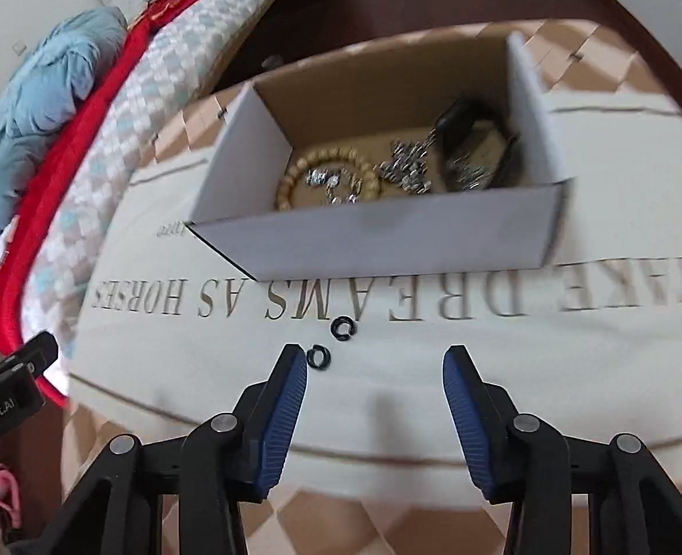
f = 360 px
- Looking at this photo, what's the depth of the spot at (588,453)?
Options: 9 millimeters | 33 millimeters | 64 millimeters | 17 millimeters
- 64 millimeters
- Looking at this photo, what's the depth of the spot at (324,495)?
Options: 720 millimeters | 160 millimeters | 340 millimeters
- 160 millimeters
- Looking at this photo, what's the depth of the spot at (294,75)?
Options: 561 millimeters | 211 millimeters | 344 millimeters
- 211 millimeters
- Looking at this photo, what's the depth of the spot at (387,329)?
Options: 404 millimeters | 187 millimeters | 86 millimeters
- 187 millimeters
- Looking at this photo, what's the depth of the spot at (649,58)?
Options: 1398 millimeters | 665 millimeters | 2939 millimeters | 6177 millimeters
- 665 millimeters
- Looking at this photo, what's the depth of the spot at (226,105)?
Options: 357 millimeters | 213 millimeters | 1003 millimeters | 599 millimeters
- 357 millimeters
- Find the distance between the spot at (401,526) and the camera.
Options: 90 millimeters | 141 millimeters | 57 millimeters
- 141 millimeters
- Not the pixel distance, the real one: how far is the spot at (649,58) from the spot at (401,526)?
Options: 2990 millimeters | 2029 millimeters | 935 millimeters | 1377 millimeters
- 1377 millimeters
